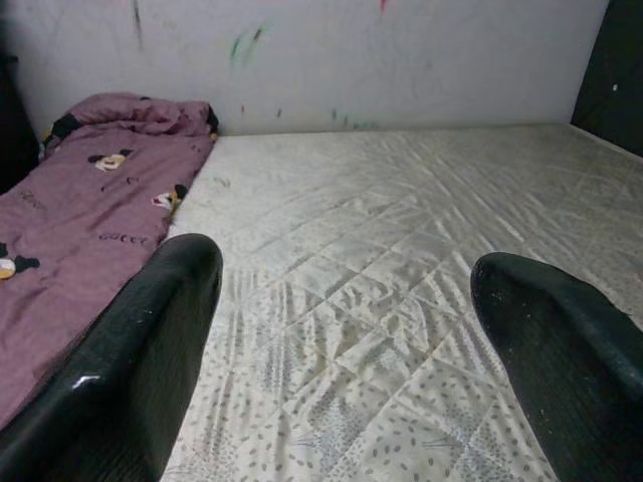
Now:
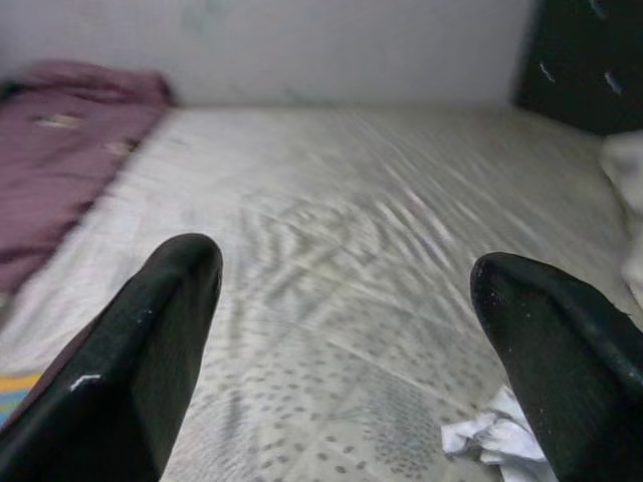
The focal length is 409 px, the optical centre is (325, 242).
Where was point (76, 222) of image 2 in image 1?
hidden
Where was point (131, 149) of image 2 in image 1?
[180, 197]
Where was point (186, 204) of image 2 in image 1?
[235, 274]
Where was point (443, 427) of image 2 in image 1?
out of view
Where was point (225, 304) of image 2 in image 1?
[277, 421]
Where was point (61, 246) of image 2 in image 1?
hidden
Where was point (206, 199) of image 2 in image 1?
[255, 267]
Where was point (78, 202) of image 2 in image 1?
[133, 274]
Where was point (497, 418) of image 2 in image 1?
out of view
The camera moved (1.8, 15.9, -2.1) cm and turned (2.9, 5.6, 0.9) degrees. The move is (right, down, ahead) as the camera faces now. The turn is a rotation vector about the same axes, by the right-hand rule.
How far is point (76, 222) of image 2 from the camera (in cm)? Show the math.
In image 1: hidden, so can't triangulate
Depth: about 63.4 cm
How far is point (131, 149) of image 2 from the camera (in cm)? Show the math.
In image 1: (180, 197)
Lens distortion: small
Without the rotation = (180, 197) rotated by (-2.9, -5.6, -0.9) degrees = (133, 219)
Shift in y = 219 - 149 = 70 px
Pixels from centre = 219 - 242 = -23 px
Depth = (focal length * move down - pixels from centre * move ahead) / shift = (409 * 15.9 - (-23) * (-2.1)) / 70 = (6503.1 - 48.3) / 70 = 6454.8 / 70 = 92.2 cm
